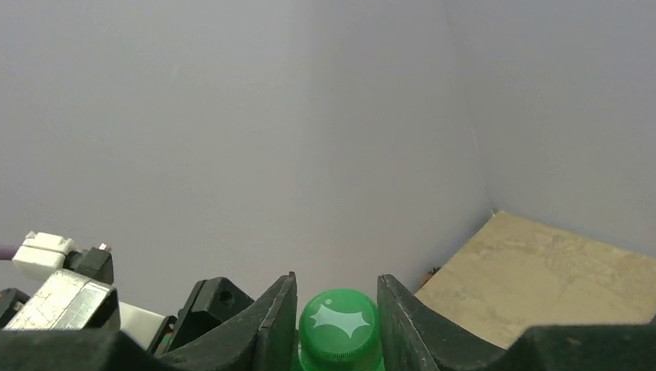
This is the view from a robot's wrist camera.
* **the point at (128, 202) observed depth:** 56.6 centimeters
* **farthest of the point at (256, 245) and the green cap at (340, 326):** the point at (256, 245)
* **camera-to-point at (54, 110) distance:** 50.1 centimeters
* **the point at (498, 104) distance to camera:** 79.7 centimeters
